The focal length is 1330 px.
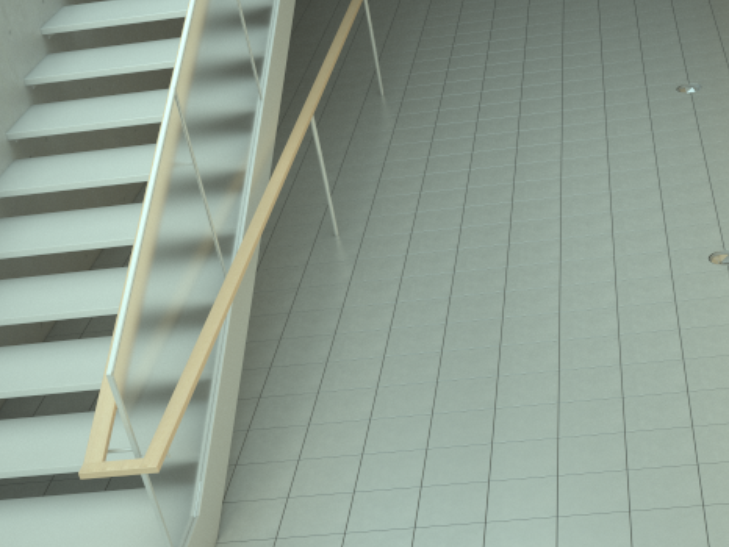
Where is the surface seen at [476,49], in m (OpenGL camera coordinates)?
(0.99, 1.89, -12.09)

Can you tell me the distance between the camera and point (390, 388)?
279 inches

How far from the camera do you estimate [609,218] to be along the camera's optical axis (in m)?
8.52

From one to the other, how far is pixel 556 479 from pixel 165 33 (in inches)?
259

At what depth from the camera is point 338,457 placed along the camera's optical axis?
21.5 ft

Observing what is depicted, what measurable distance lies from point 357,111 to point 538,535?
6.01 metres

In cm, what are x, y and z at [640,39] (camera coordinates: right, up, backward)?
(232, 191, -1157)

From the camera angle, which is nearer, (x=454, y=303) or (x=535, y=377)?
(x=535, y=377)

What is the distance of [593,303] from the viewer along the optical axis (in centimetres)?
753

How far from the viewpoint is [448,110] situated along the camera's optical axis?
10815mm

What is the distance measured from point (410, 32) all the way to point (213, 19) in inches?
229

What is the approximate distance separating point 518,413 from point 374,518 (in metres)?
1.03

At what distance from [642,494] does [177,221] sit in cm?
243

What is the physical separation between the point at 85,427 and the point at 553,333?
2.52m

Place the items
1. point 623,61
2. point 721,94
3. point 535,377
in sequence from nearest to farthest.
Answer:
1. point 535,377
2. point 721,94
3. point 623,61

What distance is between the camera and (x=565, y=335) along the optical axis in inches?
286

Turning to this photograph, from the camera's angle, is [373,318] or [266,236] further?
[266,236]

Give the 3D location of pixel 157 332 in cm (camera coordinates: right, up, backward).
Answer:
(-87, -26, -578)

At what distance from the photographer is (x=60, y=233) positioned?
7623 millimetres

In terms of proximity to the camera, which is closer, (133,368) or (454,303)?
(133,368)

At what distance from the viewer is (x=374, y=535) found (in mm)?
5908

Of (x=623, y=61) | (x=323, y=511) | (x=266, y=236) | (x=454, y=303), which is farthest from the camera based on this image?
(x=623, y=61)

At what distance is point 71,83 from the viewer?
940cm
